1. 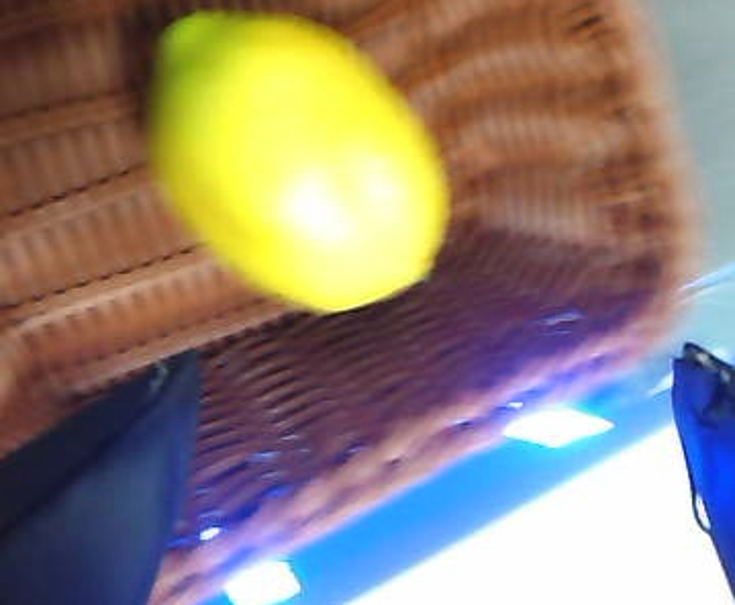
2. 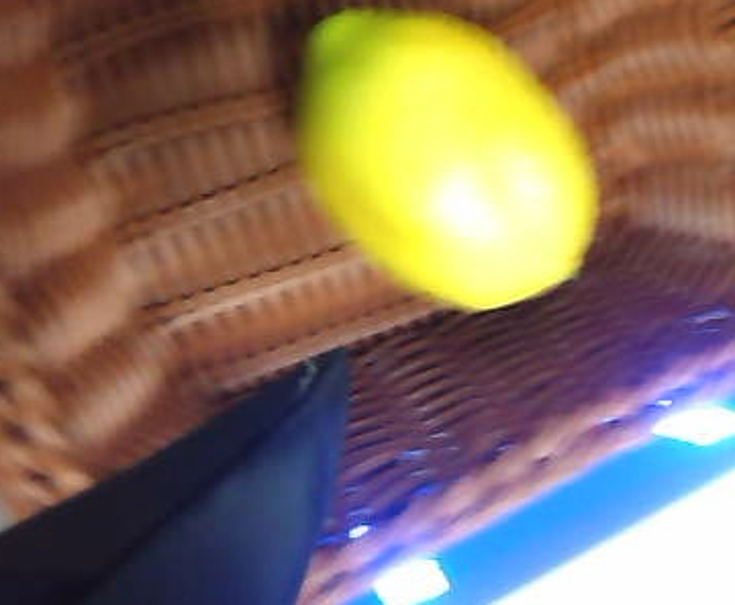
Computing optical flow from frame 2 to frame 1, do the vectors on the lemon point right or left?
left
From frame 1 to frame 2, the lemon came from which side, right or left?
left
